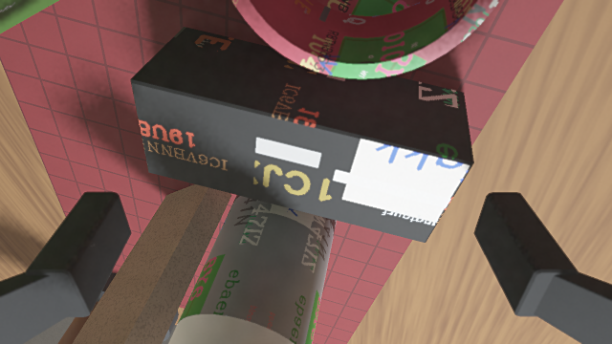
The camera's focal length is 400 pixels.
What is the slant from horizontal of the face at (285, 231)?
~90°
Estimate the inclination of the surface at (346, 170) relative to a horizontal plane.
~0°
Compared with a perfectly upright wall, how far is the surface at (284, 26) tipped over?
~1°
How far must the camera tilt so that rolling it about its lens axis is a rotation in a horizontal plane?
~45°
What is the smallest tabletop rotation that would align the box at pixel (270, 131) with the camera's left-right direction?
~8°
